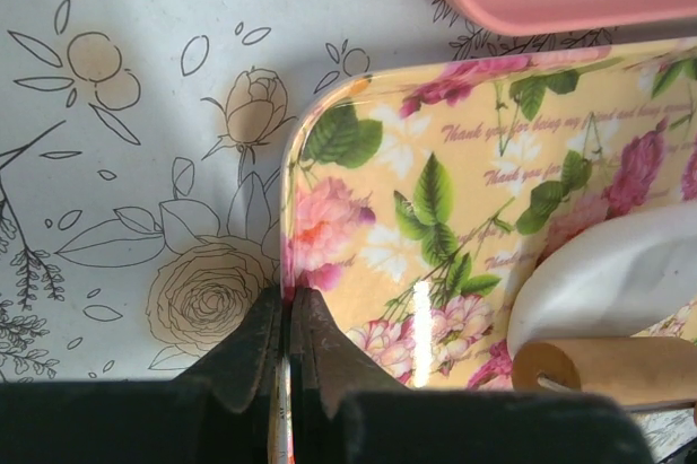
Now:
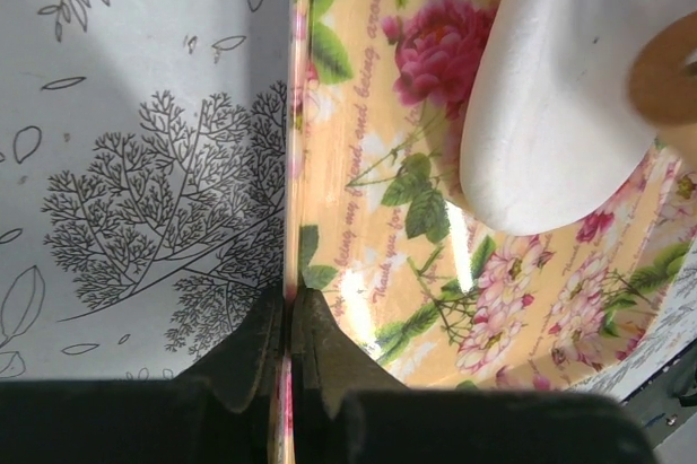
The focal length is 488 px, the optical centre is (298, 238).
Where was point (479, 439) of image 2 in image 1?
on the gripper
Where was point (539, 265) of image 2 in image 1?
hidden
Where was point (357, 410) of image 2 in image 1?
on the gripper
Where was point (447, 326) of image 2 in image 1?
hidden
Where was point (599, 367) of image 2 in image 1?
hidden
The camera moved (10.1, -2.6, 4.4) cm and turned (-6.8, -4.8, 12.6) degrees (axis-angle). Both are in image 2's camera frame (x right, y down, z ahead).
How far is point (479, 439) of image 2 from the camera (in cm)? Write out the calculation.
Same point in image 1: it moves with the camera, so can't triangulate
Depth ≈ 3.1 cm
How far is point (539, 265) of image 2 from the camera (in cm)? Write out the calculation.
Same point in image 1: hidden, so can't triangulate
Depth ≈ 20.4 cm
